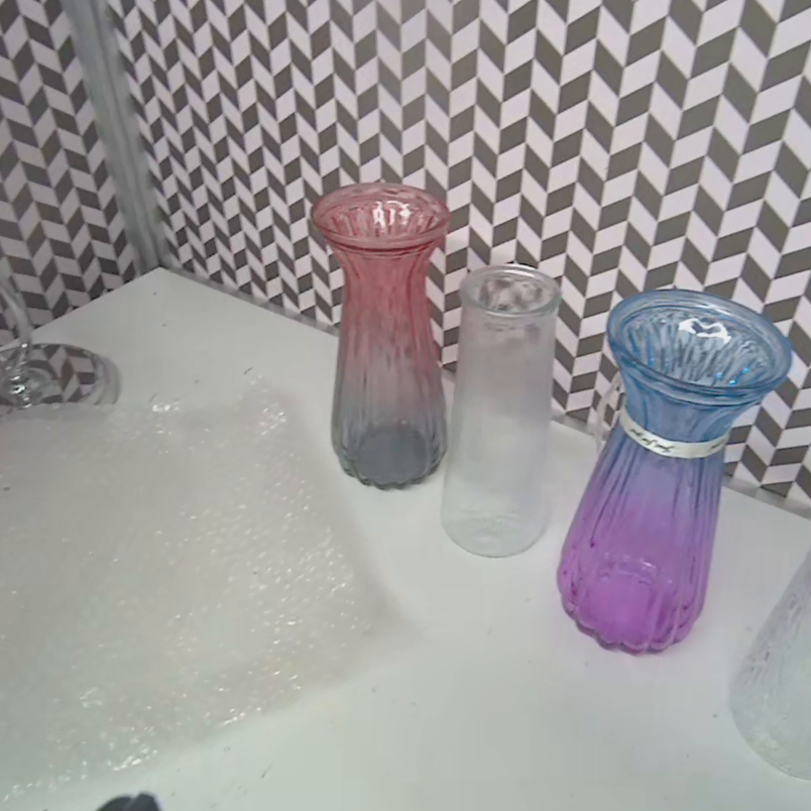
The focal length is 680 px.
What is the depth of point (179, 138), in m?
0.766
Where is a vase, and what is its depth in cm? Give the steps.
Position in the image: (700, 353)
Edge pixels: (592, 635), (716, 297)
Size in the image = √((716 - 592)² + (635 - 297)²) = 360 px
True size ≈ 21.6 cm
Depth = focal length × true size / size in the image = 680 × 21.6 / 360 = 40.8 cm
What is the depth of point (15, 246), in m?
0.730
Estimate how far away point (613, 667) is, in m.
0.473
